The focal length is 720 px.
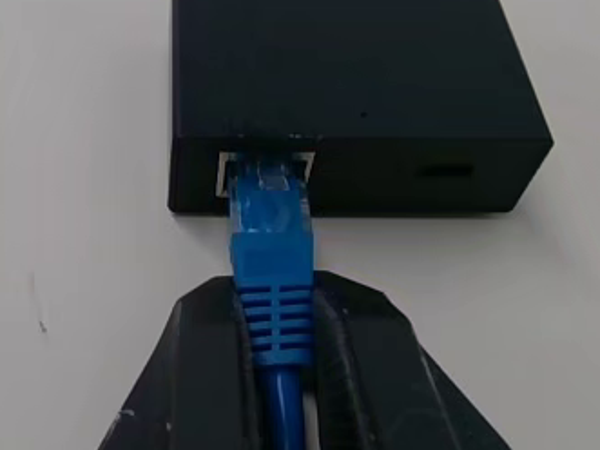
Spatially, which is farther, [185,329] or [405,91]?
[405,91]

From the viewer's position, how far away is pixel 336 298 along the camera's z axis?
0.276 ft

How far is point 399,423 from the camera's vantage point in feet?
0.216

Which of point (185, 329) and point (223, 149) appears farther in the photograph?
point (223, 149)

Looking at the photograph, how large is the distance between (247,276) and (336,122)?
0.027m

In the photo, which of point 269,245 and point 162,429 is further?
point 269,245

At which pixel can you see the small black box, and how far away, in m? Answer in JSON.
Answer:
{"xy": [348, 77], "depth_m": 0.108}

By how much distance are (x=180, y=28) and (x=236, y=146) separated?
0.023 meters

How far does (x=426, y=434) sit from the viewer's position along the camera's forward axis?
65mm

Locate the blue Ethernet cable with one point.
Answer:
(278, 285)

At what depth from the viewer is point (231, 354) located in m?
0.072

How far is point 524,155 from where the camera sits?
109mm

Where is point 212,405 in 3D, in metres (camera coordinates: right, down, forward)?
(-0.008, 0.017, 0.066)

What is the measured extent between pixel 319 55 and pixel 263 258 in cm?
3.6

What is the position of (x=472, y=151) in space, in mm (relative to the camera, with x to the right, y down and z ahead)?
(24, -11, 107)

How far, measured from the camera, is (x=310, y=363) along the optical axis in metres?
0.088

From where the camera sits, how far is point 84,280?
10.4 centimetres

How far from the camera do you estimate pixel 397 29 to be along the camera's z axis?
11.6 cm

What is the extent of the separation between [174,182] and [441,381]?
52 millimetres
